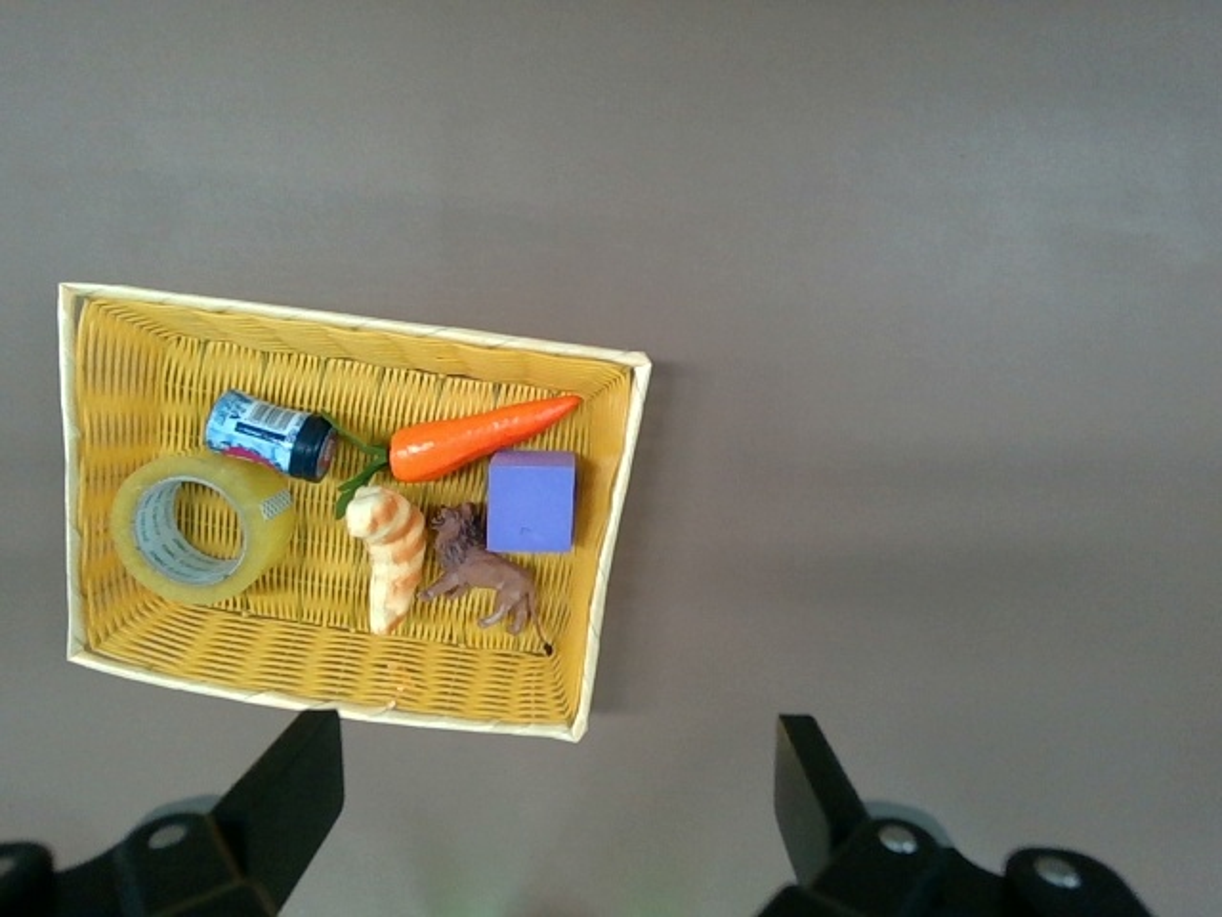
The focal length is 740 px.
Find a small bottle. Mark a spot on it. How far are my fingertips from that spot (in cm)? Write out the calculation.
Where the fingertips would meet: pixel (567, 730), depth ≈ 16.4 cm
Small bottle: pixel (291, 440), depth ≈ 51.8 cm
Forward = object depth - fingertip depth = 51.8 - 16.4 = 35.4 cm
Right of the fingertips ≈ -21.7 cm
Down from the fingertips ≈ -7.5 cm
Straight-line distance = √(forward² + right² + down²) = √(35.4² + (-21.7)² + (-7.5)²) = 42.2 cm
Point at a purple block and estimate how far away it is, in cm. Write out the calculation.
Position in the image: (531, 486)
Opposite edges: (531, 451), (531, 551)
Size in pixels = 551 - 451 = 100 px
Physical size ≈ 7.1 cm
Distance from the camera = focal length · physical size / size in pixels = 740 · 7.1 / 100 = 52.5 cm
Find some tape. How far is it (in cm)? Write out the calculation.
Position in the image: (159, 554)
Opposite edges: (203, 455), (203, 602)
Size in pixels = 602 - 455 = 147 px
Physical size ≈ 11.1 cm
Distance from the camera = focal length · physical size / size in pixels = 740 · 11.1 / 147 = 55.9 cm
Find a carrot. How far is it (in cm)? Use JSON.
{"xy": [430, 449], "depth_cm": 53.3}
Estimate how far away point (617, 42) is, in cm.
51.4
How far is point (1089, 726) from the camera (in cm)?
62.8
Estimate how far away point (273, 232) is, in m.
0.537
